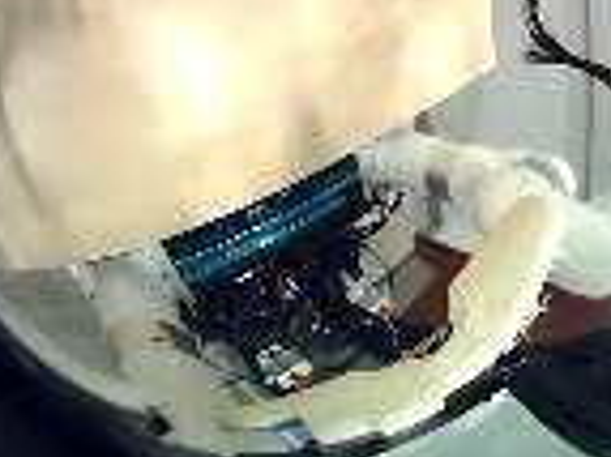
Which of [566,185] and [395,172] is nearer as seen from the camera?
[566,185]

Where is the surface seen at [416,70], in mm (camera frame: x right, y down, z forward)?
(180, -251, 500)

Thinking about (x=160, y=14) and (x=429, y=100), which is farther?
(x=429, y=100)

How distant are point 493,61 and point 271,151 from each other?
1.932ft

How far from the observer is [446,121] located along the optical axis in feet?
4.53

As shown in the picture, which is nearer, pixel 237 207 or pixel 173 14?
pixel 173 14

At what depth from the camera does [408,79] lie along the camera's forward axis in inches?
19.54

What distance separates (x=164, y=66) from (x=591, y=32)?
1.13 metres

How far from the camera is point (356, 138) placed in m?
0.49

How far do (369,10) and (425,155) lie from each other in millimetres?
236

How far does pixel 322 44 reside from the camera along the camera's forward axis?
387 mm

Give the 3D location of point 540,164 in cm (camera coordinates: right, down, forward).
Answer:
(29.3, -4.8, 37.9)

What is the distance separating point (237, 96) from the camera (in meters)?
0.37

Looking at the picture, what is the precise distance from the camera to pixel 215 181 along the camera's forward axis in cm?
40.9

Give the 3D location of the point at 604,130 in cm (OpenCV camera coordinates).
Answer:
(99.5, -17.8, 85.8)

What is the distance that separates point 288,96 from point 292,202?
0.19 m

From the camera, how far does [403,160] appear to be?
51.5cm

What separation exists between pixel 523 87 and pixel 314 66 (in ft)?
3.29

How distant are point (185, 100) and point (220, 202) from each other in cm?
12.4

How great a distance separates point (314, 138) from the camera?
450 mm

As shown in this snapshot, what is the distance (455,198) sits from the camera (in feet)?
1.52
